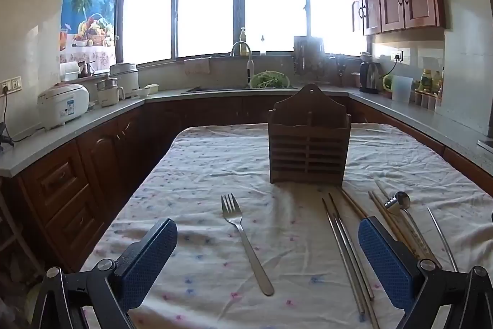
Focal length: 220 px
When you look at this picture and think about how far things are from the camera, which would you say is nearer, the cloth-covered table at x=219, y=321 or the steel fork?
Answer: The cloth-covered table
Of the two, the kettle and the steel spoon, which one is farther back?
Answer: The kettle
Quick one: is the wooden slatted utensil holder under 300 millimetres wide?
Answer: Yes
